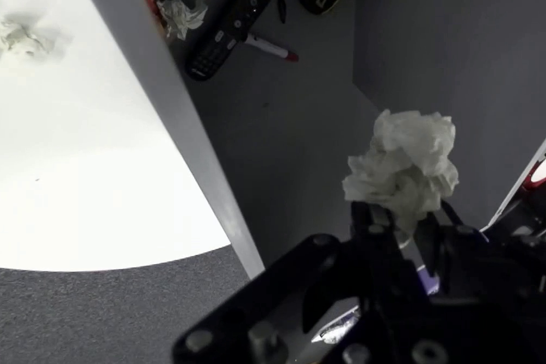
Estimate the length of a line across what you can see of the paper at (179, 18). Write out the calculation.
Physical span ≈ 4.8 cm
Edge pixels: (176, 35), (182, 2)
Span in pixels = sqrt((182 - 176)^2 + (35 - 2)^2) = 34 px
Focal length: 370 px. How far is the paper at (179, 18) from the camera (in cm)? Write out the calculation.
Depth = focal length * physical span / span in pixels = 370 * 4.8 / 34 = 52.2 cm
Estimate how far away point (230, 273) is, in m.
2.83
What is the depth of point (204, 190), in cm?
19.7
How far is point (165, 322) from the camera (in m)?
2.86
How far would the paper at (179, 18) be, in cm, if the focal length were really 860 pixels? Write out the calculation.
Depth = focal length * physical span / span in pixels = 860 * 4.8 / 34 = 121.4 cm
